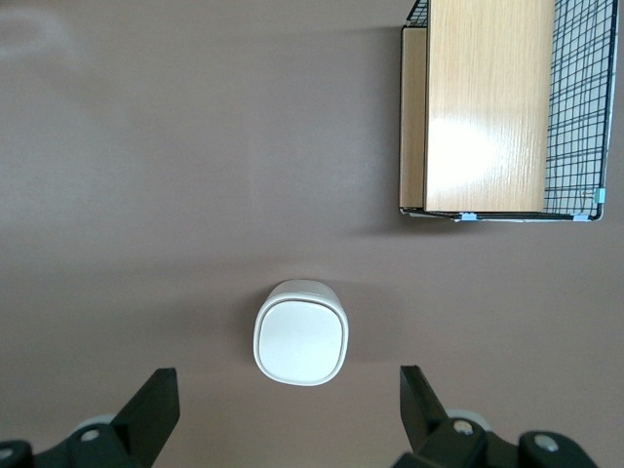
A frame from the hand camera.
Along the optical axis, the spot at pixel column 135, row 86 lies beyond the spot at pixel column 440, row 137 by 5.7 inches.
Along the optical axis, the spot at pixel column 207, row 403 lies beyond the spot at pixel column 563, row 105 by 8.0 inches.
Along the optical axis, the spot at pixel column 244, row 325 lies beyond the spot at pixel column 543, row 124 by 7.0 inches.
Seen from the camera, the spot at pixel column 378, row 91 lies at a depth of 25.0 inches.
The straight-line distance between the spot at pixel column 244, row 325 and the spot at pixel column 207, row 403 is 6.4 inches.
